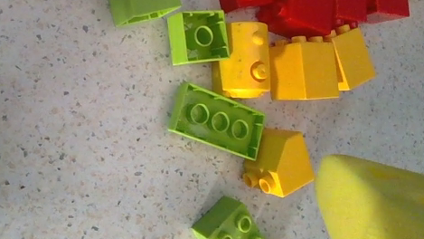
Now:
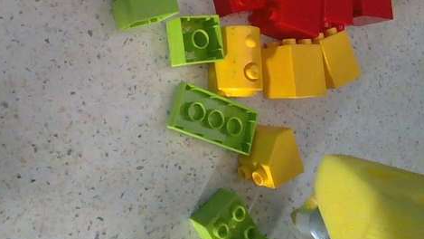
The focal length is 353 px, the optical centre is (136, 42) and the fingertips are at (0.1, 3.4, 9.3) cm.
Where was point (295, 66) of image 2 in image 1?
[305, 65]
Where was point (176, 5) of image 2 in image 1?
[178, 0]
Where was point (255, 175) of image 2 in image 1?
[262, 182]
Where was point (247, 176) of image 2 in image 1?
[253, 184]
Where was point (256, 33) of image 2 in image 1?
[263, 29]
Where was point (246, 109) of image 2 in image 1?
[252, 112]
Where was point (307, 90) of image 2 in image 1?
[318, 92]
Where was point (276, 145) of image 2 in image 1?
[285, 150]
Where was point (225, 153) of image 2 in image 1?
[230, 158]
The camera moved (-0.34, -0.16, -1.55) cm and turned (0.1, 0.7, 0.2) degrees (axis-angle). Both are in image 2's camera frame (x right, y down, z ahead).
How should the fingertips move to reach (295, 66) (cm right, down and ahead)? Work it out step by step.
In image 1: (305, 65)
Lens distortion: small
Without the rotation = (305, 65) rotated by (-0.1, -0.7, -0.2) degrees = (300, 65)
Parallax in x = 300 - 295 = 5 px, too small to triangulate
Depth by eye ≈ 24.9 cm
Right of the camera = (x - centre x) × depth / focal length = (295 - 136) × 24.9 / 353 = 11.2 cm
Down from the camera = (y - centre y) × depth / focal length = (66 - 42) × 24.9 / 353 = 1.7 cm
From the fingertips = (right, down, depth) - fingertips = (11.2, 1.7, 24.9) - (0.1, 3.4, 9.3) = (11.1, -1.7, 15.6) cm
Between the fingers? no
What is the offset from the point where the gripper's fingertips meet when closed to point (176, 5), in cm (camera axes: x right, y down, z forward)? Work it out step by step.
In image 1: (178, 0)
Lens distortion: small
Without the rotation = (178, 0) rotated by (-0.1, -0.7, -0.2) degrees = (173, 1)
Parallax in y = 1 - 5 = -4 px, too small to triangulate
Depth by eye ≈ 21.9 cm
Right of the camera = (x - centre x) × depth / focal length = (176 - 136) × 21.9 / 353 = 2.5 cm
Down from the camera = (y - centre y) × depth / focal length = (5 - 42) × 21.9 / 353 = -2.3 cm
From the fingertips = (right, down, depth) - fingertips = (2.5, -2.3, 21.9) - (0.1, 3.4, 9.3) = (2.4, -5.7, 12.6) cm
Between the fingers? no
